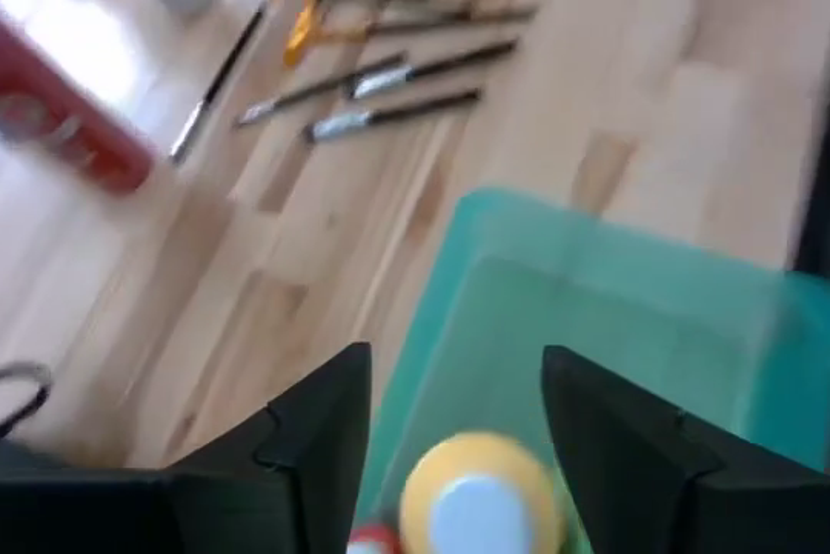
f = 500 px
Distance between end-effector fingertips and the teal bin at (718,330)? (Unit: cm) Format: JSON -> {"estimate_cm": 25.0}
